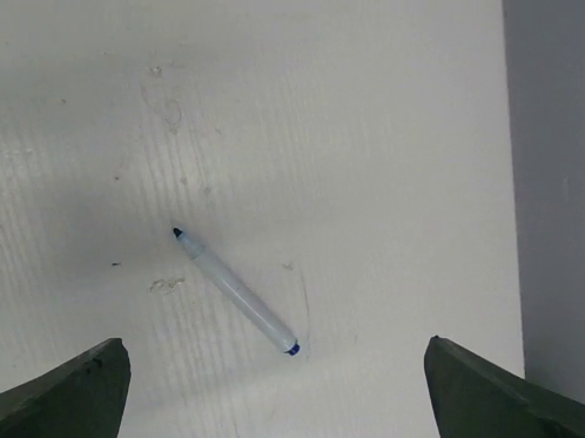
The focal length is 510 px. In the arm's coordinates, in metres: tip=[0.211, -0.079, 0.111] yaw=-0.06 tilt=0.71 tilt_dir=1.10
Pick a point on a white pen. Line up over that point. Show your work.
White pen: pixel (207, 261)
Going straight down, the gripper lands at: (211, 269)
Gap right in the picture ≈ -0.002 m
Gap up in the picture ≈ 0.004 m
Picture right, in the arm's axes = (cos(yaw), sin(yaw)) = (cos(-0.06), sin(-0.06)) = (0.998, -0.060)
Picture up, in the arm's axes = (-sin(yaw), cos(yaw)) = (0.060, 0.998)
Move = gap right × picture right + gap up × picture up = -0.002 × (0.998, -0.060) + 0.004 × (0.060, 0.998) = (-0.002, 0.004) m
New position = tip + move = (0.211, -0.079) + (-0.002, 0.004) = (0.209, -0.075) m
Length of the move = √((-0.002)² + 0.004²) = 0.004 m
Already lined up (within 0.02 m)? 0.004 < 0.02, so yes
